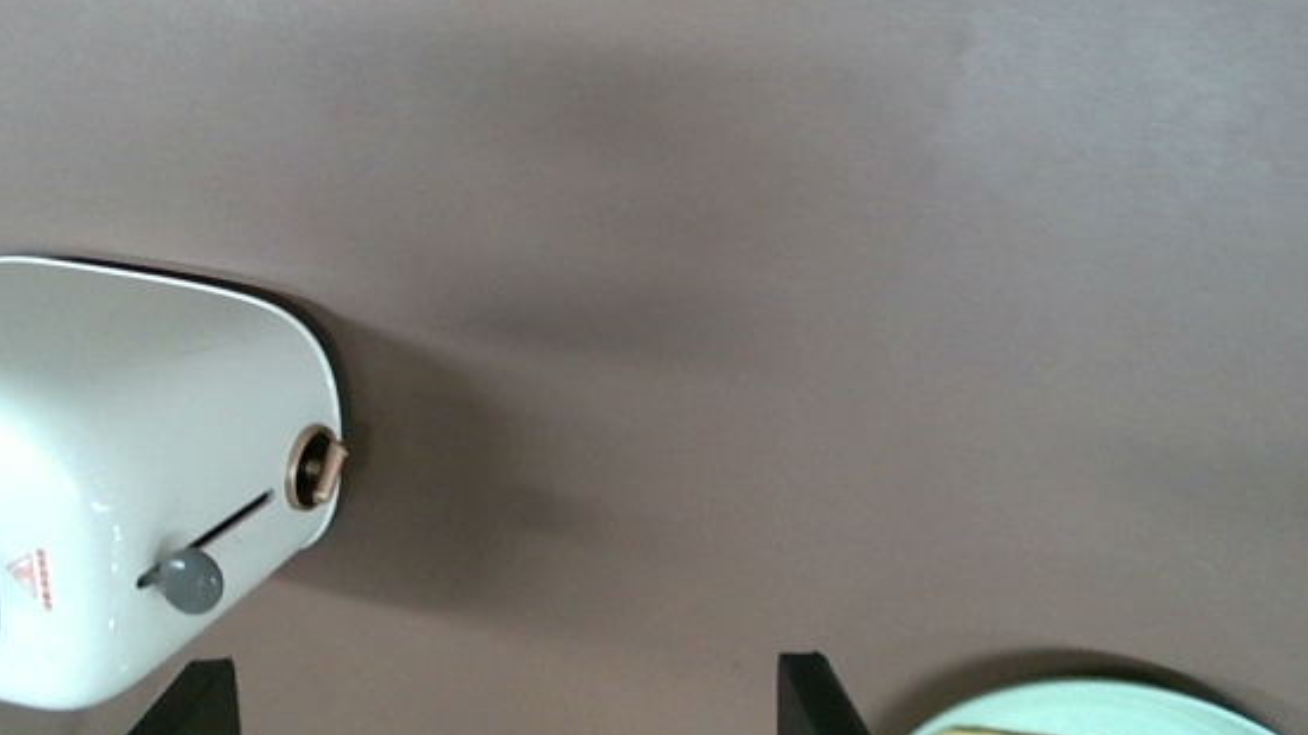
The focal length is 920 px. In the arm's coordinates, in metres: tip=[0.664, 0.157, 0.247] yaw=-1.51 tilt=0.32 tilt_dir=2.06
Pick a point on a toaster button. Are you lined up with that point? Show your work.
Toaster button: pixel (181, 582)
Where the gripper would land: (725, 312)
Offset right in the image ≈ -0.168 m
Offset up in the image ≈ -0.071 m
Image right, in the arm's axes = (cos(yaw), sin(yaw)) = (cos(-1.51), sin(-1.51)) = (0.061, -0.998)
Image up, in the arm's axes = (-sin(yaw), cos(yaw)) = (0.998, 0.061)
Move = offset right * image right + offset up * image up = -0.168 * (0.061, -0.998) + (-0.071) * (0.998, 0.061) = (-0.081, 0.163) m
Goal = tip + move = (0.664, 0.157) + (-0.081, 0.163) = (0.583, 0.320) m
Length of the move = sqrt((-0.081)^2 + 0.163^2) = 0.182 m
Lined up (within 0.02 m)? 0.182 >= 0.02, so no
